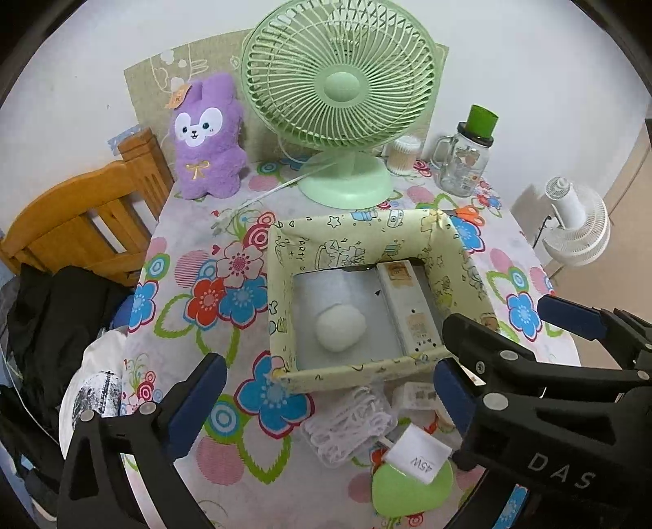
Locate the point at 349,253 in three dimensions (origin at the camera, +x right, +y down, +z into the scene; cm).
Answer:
(2.3, -3.5, 28.2)

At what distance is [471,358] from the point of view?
3.30 inches

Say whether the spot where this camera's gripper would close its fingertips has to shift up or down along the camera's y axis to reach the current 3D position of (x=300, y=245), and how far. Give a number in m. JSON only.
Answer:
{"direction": "up", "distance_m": 0.076}

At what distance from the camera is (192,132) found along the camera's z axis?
301 mm

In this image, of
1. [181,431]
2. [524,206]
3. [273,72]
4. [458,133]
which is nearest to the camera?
[181,431]

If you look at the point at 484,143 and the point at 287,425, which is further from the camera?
the point at 484,143

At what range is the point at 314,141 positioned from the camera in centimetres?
27.3

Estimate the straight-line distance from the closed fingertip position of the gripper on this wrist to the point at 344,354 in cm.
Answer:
14.0

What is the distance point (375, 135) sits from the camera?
10.01 inches

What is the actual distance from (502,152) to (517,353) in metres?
0.69

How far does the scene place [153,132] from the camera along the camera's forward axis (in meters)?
0.34

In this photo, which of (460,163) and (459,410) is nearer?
(459,410)

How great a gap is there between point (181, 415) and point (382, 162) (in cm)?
49.3

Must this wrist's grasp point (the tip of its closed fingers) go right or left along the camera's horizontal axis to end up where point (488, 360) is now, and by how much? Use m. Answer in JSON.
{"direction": "right", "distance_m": 0.058}

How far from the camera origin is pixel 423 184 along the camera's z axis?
1.451 feet

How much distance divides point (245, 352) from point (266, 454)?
11.8cm

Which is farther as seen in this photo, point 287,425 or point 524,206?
point 524,206

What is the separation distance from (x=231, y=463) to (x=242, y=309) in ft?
0.61

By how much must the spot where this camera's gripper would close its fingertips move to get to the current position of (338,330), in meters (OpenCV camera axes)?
(0.011, 0.013, 0.125)

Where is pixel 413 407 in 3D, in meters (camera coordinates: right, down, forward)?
(0.079, 0.114, 0.203)

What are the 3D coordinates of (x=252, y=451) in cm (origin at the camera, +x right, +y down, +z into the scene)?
(-7.9, 17.5, 21.2)

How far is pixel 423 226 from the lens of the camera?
0.875ft

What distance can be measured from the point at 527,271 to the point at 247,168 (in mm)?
572

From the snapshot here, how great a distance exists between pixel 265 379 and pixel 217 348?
0.07 metres

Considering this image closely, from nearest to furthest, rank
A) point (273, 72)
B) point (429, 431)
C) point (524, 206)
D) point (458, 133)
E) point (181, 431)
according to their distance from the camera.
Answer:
point (181, 431) → point (273, 72) → point (429, 431) → point (458, 133) → point (524, 206)

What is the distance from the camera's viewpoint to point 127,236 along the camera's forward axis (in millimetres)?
494

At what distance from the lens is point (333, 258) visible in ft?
0.93
